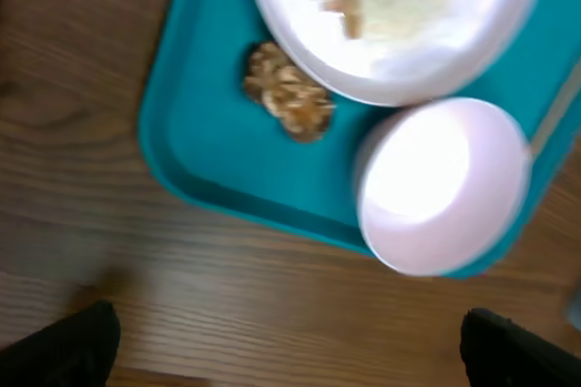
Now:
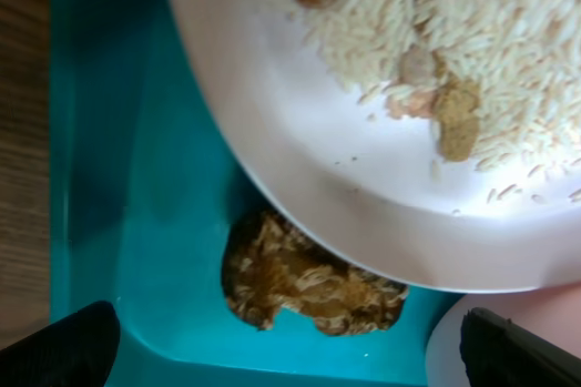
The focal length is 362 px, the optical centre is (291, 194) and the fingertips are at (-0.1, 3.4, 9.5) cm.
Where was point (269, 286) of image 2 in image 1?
[262, 77]
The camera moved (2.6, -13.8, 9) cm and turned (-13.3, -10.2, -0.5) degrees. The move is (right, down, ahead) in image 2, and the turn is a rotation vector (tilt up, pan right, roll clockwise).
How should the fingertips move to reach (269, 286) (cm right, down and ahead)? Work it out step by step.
Same point in image 1: (262, 77)
Lens distortion: small
Without the rotation = (262, 77) rotated by (13.3, 10.2, 0.5) degrees = (329, -26)
Shift in y = -26 − 286 = -312 px
Pixels from centre = -26 − 194 = -220 px
Depth = (focal length × move down − pixels from centre × move ahead) / shift = (362 × (-13.8) − (-220) × 9) / (-312) = (-4995.6 − (-1980)) / (-312) = -3015.6 / (-312) = 9.7 cm
Right of the camera = (x − centre x) × depth / focal length = (269 − 291) × 9.7 / 362 = -0.6 cm
Down from the camera = (y − centre y) × depth / focal length = (286 − 194) × 9.7 / 362 = 2.5 cm
Offset = (right, down, depth) − fingertips = (-0.6, 2.5, 9.7) − (-0.1, 3.4, 9.5) = (-0.5, -0.9, 0.2) cm
Is that point where the fingertips would close? maybe
